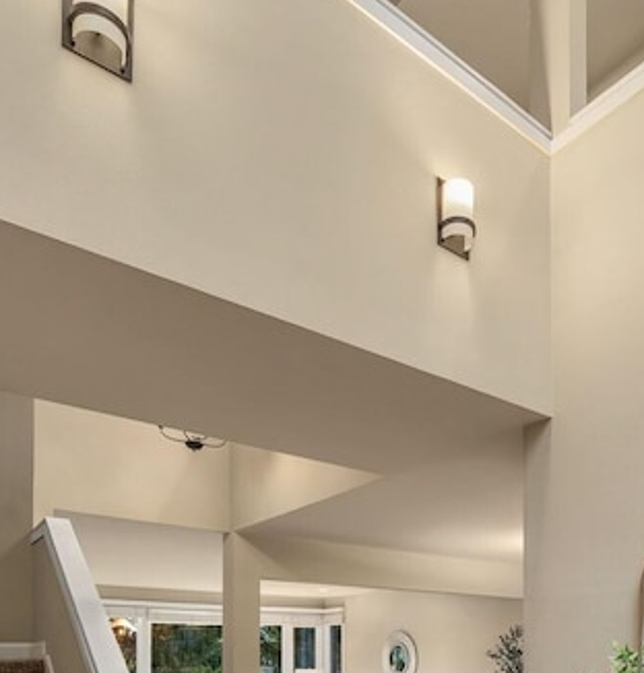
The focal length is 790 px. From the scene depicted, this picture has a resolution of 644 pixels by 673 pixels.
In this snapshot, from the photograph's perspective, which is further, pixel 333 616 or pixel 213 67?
pixel 333 616

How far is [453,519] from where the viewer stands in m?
6.33

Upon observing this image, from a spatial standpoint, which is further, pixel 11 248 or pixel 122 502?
pixel 122 502

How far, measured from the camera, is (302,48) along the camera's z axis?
121 inches

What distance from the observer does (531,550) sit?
11.6 ft

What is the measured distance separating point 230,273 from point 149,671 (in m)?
9.17

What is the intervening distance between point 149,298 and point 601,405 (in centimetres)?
192

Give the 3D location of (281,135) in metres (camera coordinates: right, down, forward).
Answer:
(-0.12, -0.68, 2.94)

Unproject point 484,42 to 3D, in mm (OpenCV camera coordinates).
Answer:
(1280, -2231, 6344)

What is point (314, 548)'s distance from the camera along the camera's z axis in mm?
7373

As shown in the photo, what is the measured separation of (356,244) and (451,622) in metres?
9.58

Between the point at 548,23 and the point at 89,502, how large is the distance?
4.61 metres

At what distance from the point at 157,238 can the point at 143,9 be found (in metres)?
0.72

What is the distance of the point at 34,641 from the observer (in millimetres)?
5816

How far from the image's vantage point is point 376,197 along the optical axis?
315 cm

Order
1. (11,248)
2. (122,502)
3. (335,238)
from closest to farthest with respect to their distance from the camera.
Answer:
(11,248), (335,238), (122,502)

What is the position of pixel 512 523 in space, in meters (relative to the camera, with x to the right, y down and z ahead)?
(1.63, 1.59, 6.47)

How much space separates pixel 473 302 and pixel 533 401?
55cm

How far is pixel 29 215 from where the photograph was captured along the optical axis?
239 centimetres

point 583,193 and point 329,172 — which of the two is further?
point 583,193

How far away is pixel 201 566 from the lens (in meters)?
9.55

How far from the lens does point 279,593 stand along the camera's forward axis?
11.8m

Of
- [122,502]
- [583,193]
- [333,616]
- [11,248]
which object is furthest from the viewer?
[333,616]
